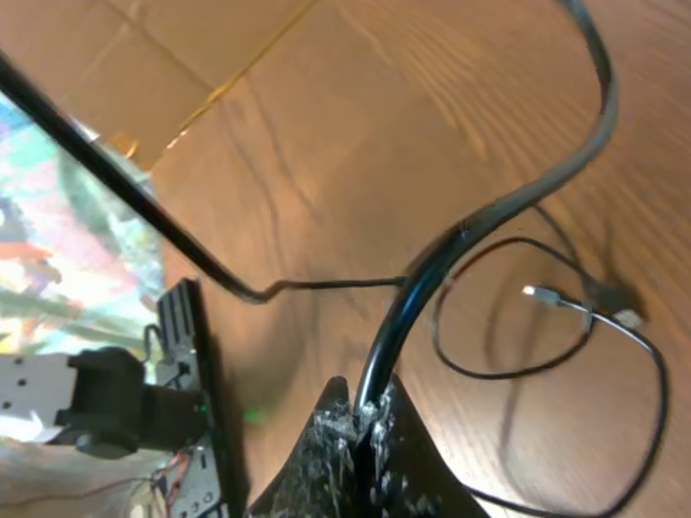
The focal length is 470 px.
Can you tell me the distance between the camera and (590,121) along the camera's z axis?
1.330ft

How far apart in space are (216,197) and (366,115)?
27.3cm

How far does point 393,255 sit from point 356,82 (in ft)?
0.929

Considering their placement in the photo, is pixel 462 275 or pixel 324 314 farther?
pixel 324 314

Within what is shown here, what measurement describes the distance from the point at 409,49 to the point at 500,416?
0.456 metres

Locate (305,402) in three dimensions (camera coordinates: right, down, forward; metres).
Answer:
(-0.039, 0.142, 0.464)

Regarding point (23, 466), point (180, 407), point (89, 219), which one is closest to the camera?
point (180, 407)

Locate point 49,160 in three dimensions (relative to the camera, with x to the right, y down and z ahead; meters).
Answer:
(-0.534, -0.179, 0.845)

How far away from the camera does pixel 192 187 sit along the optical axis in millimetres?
777

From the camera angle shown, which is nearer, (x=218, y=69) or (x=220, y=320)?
(x=220, y=320)

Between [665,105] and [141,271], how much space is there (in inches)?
41.08

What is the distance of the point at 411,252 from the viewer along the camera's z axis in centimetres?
46.2

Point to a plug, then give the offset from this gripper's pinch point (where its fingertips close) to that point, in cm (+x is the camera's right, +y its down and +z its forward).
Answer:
(547,295), offset (15.9, -0.6, 27.0)

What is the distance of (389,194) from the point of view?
0.511m

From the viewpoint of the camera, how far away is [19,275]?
3.254 feet

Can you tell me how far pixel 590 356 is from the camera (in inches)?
13.08

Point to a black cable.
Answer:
(472, 238)

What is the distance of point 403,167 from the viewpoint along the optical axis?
20.25 inches

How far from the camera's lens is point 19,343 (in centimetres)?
111.7
